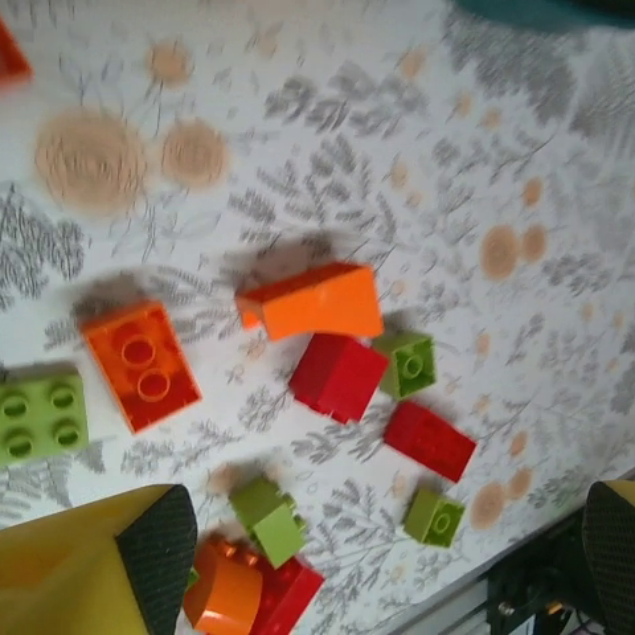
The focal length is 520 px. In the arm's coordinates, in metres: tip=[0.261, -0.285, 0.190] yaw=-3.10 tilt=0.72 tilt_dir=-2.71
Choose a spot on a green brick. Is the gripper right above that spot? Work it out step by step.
Green brick: at (5, 423)
Where the gripper would land: (150, 346)
Error right in the picture ≈ -0.052 m
Error up in the picture ≈ -0.024 m
Picture right, in the arm's axes = (cos(yaw), sin(yaw)) = (cos(-3.10), sin(-3.10)) = (-0.999, -0.042)
Picture up, in the arm's axes = (-sin(yaw), cos(yaw)) = (0.042, -0.999)
Move = error right × picture right + error up × picture up = -0.052 × (-0.999, -0.042) + (-0.024) × (0.042, -0.999) = (0.051, 0.026) m
New position = tip + move = (0.261, -0.285) + (0.051, 0.026) = (0.312, -0.259) m
Length of the move = √(0.051² + 0.026²) = 0.057 m
Lined up (within 0.02 m)? 0.057 ≥ 0.02, so no
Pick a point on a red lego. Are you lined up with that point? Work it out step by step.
Red lego: at (338, 376)
Where the gripper would land: (150, 346)
Error right in the picture ≈ 0.085 m
Error up in the picture ≈ -0.029 m
Picture right, in the arm's axes = (cos(yaw), sin(yaw)) = (cos(-3.10), sin(-3.10)) = (-0.999, -0.042)
Picture up, in the arm's axes = (-sin(yaw), cos(yaw)) = (0.042, -0.999)
Move = error right × picture right + error up × picture up = 0.085 × (-0.999, -0.042) + (-0.029) × (0.042, -0.999) = (-0.086, 0.025) m
New position = tip + move = (0.261, -0.285) + (-0.086, 0.025) = (0.175, -0.260) m
Length of the move = √((-0.086)² + 0.025²) = 0.090 m
Lined up (within 0.02 m)? 0.090 ≥ 0.02, so no
